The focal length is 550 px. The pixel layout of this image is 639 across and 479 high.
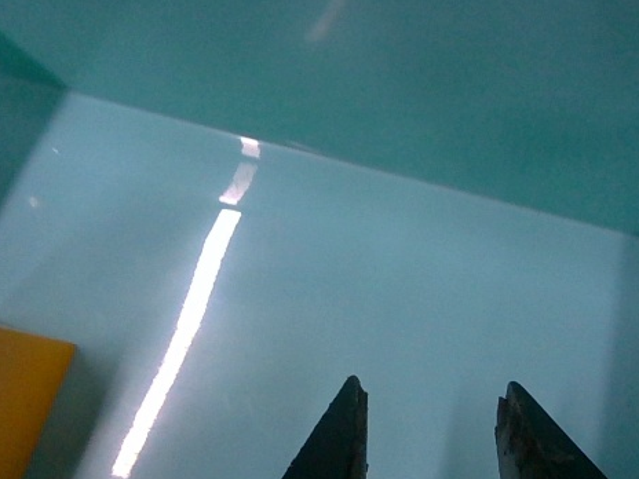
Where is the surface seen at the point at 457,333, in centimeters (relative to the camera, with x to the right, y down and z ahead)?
(3.9, 2.7, 15.3)

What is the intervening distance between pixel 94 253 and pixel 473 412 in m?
0.119

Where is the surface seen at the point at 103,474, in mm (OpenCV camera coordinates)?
(-58, 64, 157)

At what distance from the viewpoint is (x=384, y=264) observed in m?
0.160

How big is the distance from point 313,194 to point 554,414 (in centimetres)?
9.2

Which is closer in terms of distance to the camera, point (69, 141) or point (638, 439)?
point (638, 439)

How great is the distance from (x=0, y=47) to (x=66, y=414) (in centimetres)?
10.9

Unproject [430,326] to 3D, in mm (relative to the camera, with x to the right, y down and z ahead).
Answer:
(31, 25, 154)

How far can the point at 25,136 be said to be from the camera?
185 millimetres

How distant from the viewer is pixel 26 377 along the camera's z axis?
0.479ft

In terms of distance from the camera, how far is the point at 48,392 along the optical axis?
15.8 cm

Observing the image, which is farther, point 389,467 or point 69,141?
point 69,141

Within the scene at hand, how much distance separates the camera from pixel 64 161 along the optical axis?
0.596ft

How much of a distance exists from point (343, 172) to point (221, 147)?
40 millimetres

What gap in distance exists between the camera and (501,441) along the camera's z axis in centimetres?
9.6

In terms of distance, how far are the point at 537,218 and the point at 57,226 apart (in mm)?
145

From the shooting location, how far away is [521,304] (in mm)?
152

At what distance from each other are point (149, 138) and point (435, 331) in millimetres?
107

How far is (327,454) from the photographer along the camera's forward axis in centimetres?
7.6

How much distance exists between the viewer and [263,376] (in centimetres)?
15.7
